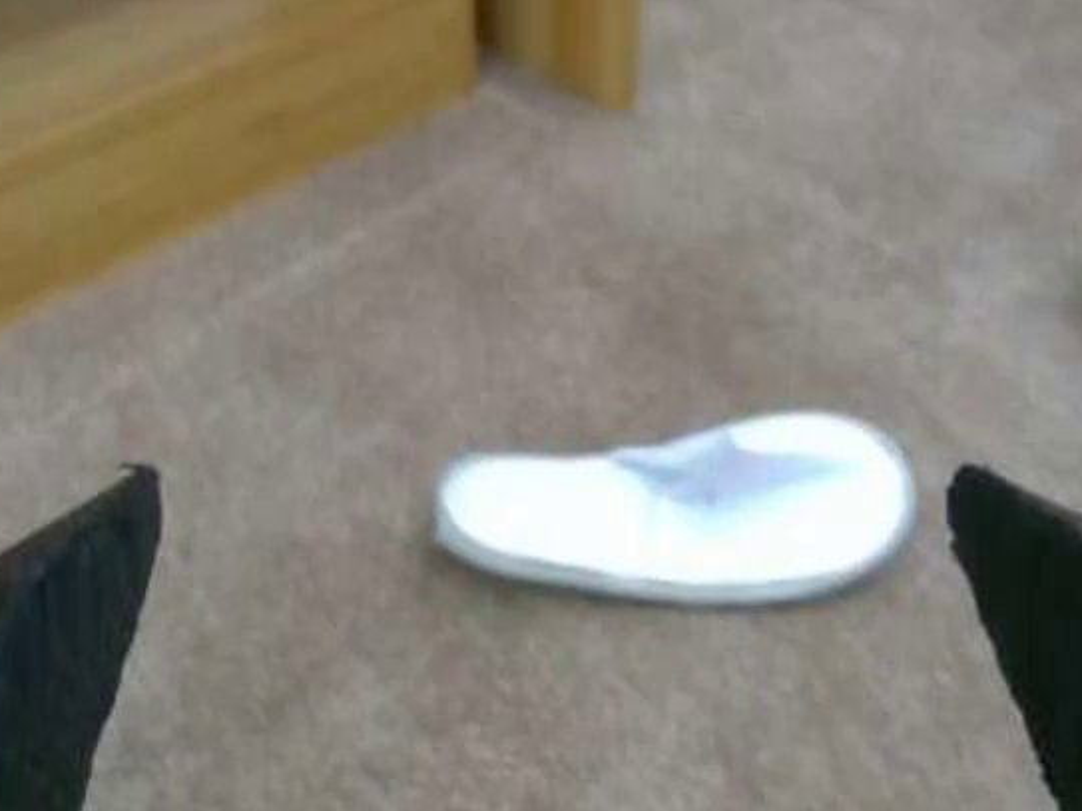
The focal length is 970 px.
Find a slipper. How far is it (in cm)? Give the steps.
Pixel: (790, 505)
Edges: (454, 553), (913, 490)
Apparent size = √((913 − 454)² + (553 − 490)²) = 463 px
Actual size ≈ 25.5 cm
Distance from the camera = focal length × actual size / apparent size = 970 × 25.5 / 463 = 53.4 cm
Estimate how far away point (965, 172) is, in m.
0.787
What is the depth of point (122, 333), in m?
0.675
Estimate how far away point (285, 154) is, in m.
0.798
